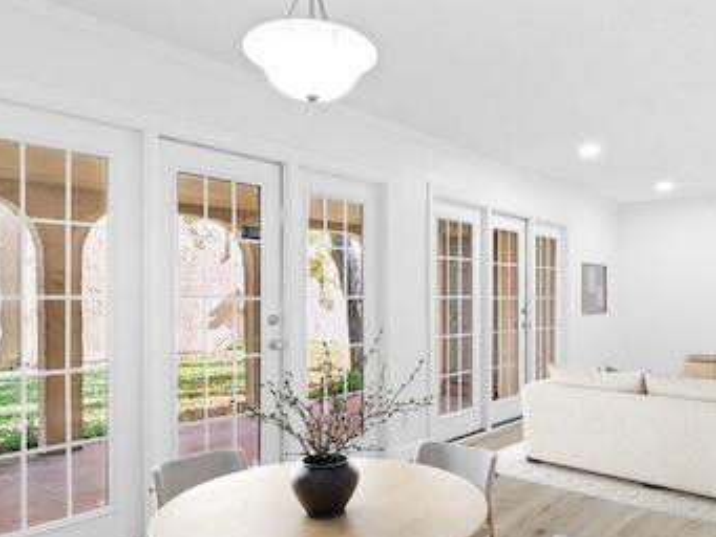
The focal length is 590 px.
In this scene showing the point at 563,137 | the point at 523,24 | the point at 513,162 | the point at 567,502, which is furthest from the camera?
the point at 513,162

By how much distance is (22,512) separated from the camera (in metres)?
2.76

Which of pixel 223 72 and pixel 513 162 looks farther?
pixel 513 162

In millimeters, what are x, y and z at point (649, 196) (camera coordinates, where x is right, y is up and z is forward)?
(3618, 889, 6894)

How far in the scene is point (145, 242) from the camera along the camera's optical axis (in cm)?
310

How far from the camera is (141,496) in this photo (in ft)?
10.1

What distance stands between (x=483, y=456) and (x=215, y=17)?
2.29 metres

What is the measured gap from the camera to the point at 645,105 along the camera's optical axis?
12.3 ft

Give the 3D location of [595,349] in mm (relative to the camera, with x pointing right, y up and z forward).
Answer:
(2930, -997, 6862)

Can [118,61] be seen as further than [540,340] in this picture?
No

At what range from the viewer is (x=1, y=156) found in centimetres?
278

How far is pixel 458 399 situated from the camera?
5.00 meters

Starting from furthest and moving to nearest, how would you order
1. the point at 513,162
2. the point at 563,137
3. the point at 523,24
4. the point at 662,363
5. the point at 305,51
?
the point at 662,363 → the point at 513,162 → the point at 563,137 → the point at 523,24 → the point at 305,51

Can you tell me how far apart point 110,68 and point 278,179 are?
1.06m

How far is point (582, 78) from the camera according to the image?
11.0 feet

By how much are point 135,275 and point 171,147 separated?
704 mm

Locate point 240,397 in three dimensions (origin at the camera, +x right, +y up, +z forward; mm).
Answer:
(-659, -759, 3510)

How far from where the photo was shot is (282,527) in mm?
1652

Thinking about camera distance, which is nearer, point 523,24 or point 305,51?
point 305,51

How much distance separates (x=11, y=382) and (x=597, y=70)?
330 centimetres

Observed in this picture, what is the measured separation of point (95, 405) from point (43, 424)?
0.73 feet

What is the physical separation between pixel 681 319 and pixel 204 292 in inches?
241

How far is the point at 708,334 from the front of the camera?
6.70 metres
